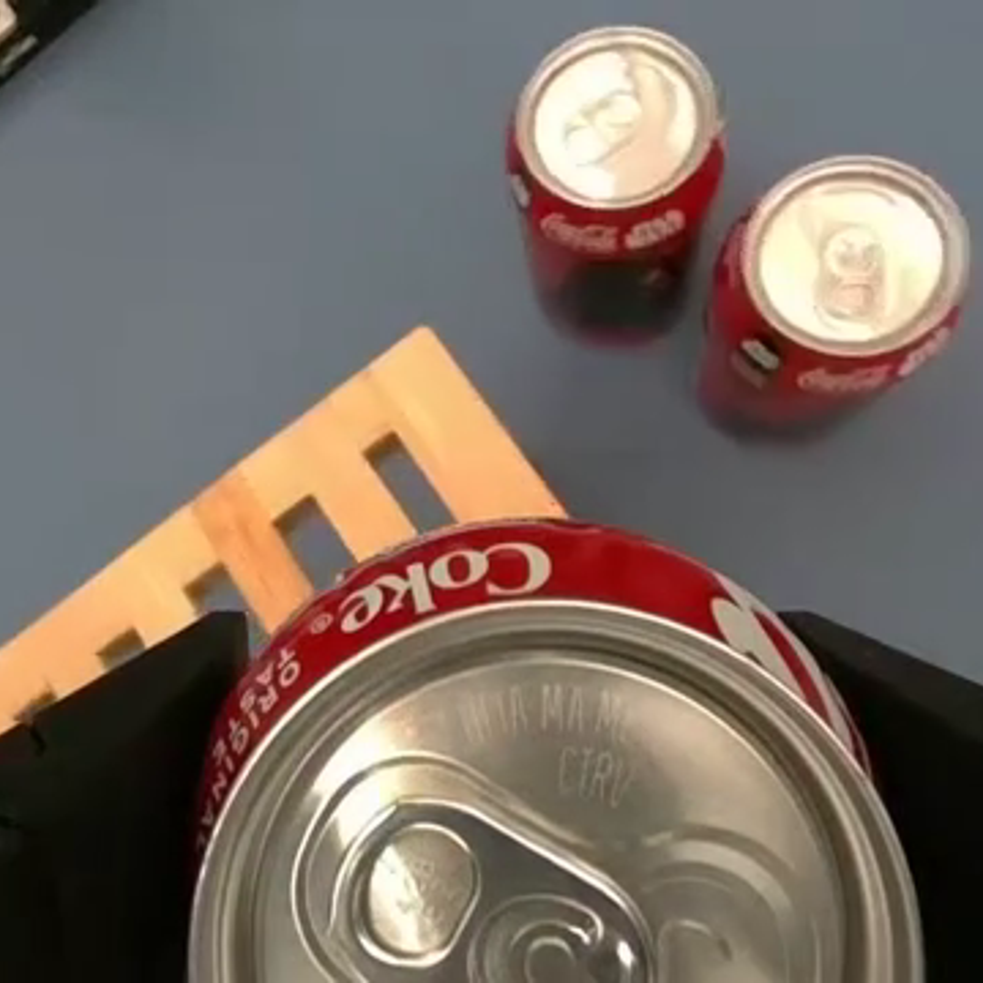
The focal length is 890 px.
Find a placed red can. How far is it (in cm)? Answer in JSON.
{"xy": [845, 255], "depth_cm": 22.8}
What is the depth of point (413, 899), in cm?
7.4
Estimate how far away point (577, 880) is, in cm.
7.3
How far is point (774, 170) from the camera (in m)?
0.352
